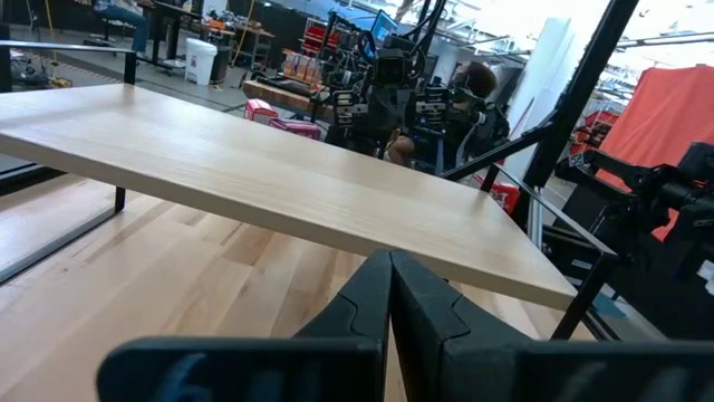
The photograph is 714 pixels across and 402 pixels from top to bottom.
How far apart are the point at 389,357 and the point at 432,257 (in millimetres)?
137

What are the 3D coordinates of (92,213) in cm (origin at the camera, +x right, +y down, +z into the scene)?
(-30.9, 1.1, 41.4)

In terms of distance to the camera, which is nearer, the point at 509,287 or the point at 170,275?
the point at 509,287

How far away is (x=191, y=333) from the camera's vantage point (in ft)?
1.003

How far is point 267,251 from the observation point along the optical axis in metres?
0.453

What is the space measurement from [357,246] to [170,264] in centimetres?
23.2

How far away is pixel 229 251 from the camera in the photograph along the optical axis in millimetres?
430

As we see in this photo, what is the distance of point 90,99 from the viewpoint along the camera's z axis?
13.76 inches

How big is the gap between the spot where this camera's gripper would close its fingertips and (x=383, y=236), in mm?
163

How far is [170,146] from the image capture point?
0.304m

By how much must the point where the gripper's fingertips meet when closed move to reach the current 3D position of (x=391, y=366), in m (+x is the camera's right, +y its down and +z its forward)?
(0.019, 0.133, 0.229)

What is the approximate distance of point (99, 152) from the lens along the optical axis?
25.8 centimetres

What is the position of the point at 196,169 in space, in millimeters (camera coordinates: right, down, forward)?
(-125, -27, 278)

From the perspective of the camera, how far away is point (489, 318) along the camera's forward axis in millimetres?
65

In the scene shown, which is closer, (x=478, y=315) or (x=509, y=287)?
(x=478, y=315)

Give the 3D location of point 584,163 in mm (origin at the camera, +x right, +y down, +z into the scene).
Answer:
(589, -106, 941)

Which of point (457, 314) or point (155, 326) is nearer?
point (457, 314)

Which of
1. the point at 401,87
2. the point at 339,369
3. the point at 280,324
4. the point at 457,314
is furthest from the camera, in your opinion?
the point at 401,87

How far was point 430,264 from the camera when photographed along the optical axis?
273mm

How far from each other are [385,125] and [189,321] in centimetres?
38.5

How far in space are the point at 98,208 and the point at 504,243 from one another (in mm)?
456

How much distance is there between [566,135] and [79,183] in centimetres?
79.3

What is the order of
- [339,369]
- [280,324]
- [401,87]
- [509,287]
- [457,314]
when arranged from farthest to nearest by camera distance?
[401,87], [280,324], [509,287], [457,314], [339,369]

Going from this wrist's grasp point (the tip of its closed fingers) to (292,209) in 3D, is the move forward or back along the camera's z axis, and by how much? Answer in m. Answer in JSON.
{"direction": "forward", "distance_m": 0.156}

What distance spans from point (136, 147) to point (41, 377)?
16.9 cm

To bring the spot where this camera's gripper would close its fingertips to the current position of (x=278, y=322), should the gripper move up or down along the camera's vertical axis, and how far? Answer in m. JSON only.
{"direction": "down", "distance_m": 0.094}

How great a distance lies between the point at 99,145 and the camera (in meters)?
0.266
